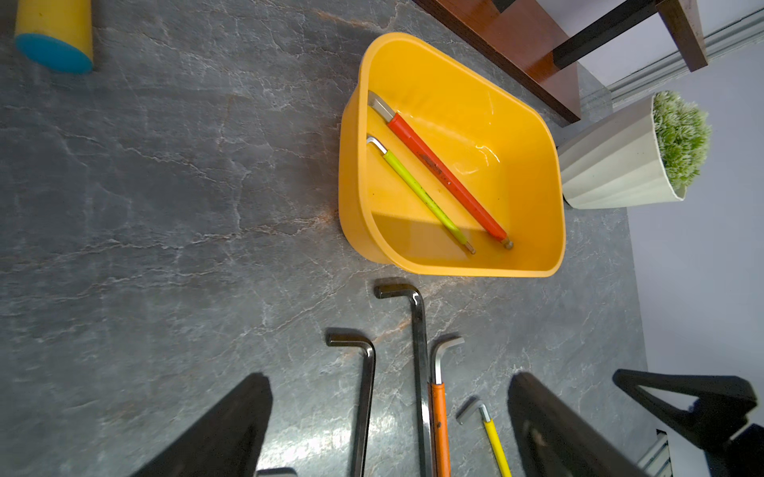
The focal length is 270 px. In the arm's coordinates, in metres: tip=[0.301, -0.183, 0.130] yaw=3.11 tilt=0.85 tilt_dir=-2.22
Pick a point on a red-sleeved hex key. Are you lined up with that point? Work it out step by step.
Red-sleeved hex key: pixel (447, 177)
Going straight down, the gripper lands at: (294, 340)
Gap right in the image ≈ 0.138 m
Gap up in the image ≈ 0.137 m
Image right, in the arm's axes = (cos(yaw), sin(yaw)) = (cos(3.11), sin(3.11)) = (-1.000, 0.032)
Image up, in the arm's axes = (-sin(yaw), cos(yaw)) = (-0.032, -1.000)
Move = gap right × image right + gap up × image up = 0.138 × (-1.000, 0.032) + 0.137 × (-0.032, -1.000) = (-0.142, -0.133) m
New position = tip + move = (0.301, -0.183) + (-0.142, -0.133) = (0.159, -0.316) m
Length of the move = √((-0.142)² + (-0.133)²) = 0.195 m
Lined up (within 0.02 m)? 0.195 ≥ 0.02, so no
